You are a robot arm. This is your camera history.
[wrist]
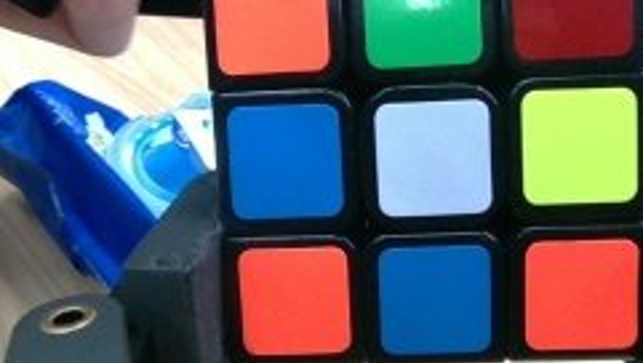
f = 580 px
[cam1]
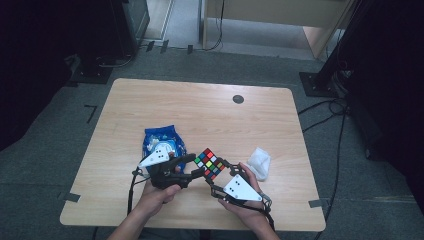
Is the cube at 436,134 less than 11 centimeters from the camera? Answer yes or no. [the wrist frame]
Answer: yes
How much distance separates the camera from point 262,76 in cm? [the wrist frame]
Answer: 7.5
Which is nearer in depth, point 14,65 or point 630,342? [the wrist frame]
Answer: point 630,342
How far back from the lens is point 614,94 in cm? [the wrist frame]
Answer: 7.0
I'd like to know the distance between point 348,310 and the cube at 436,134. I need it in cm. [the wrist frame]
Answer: 2.6
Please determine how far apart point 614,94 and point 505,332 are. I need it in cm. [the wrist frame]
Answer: 3.5
